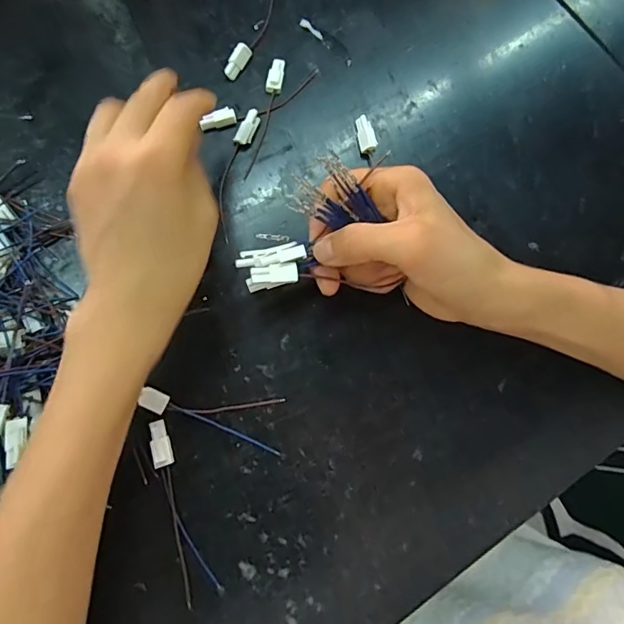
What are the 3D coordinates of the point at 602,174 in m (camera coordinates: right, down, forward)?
(0.198, -0.096, 0.321)

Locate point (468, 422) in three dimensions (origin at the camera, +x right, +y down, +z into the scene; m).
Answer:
(0.093, 0.062, 0.306)

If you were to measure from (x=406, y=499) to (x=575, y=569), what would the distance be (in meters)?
0.099

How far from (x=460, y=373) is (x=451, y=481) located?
6.1 centimetres

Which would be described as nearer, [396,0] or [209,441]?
[209,441]

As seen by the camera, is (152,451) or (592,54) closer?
(152,451)

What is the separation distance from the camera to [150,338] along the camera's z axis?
0.711ft

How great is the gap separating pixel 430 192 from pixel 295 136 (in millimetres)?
116

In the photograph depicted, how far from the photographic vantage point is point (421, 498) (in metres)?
0.300

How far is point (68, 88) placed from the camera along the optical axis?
0.310 m

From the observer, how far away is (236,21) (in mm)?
318

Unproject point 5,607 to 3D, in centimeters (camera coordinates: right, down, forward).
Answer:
(-12.1, 11.2, 20.3)

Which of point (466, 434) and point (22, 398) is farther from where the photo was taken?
point (466, 434)

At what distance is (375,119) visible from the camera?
1.044 feet

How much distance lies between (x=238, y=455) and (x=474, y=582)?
0.165m

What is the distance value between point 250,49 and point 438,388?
26.2 centimetres

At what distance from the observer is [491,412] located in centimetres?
30.7

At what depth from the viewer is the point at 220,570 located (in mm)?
293

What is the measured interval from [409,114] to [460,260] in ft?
0.477

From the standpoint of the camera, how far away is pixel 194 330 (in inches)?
11.77

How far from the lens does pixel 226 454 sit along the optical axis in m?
0.296
